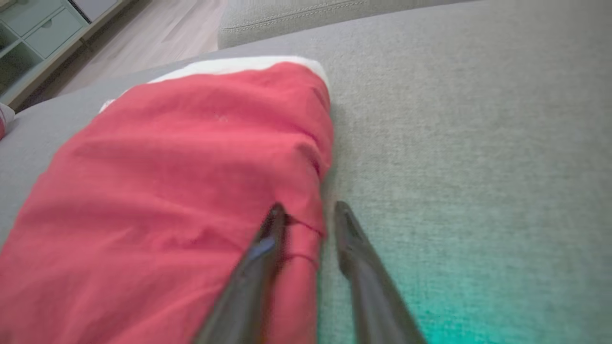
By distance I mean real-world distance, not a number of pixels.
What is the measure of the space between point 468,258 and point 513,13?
0.612 ft

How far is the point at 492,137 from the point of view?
0.105 meters

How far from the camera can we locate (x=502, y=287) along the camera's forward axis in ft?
0.252

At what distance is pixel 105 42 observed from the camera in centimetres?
191.1

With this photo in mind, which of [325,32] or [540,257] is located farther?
[325,32]

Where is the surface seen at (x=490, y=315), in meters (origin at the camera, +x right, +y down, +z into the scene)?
(0.060, 0.040, 0.074)

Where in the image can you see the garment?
(181, 167)

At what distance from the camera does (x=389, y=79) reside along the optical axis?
0.144 meters

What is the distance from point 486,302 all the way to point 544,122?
0.088 metres

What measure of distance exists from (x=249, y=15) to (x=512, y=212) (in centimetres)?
46.2

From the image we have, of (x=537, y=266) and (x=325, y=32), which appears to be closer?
(x=537, y=266)

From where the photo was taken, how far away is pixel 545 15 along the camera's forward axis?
0.147 meters

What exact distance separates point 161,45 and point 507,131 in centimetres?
190.5

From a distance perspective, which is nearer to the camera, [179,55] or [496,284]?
[496,284]

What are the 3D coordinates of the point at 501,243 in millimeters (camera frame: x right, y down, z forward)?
(71, 19, 83)

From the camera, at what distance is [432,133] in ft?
0.375

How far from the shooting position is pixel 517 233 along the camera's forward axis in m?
0.084

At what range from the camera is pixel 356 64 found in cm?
16.1
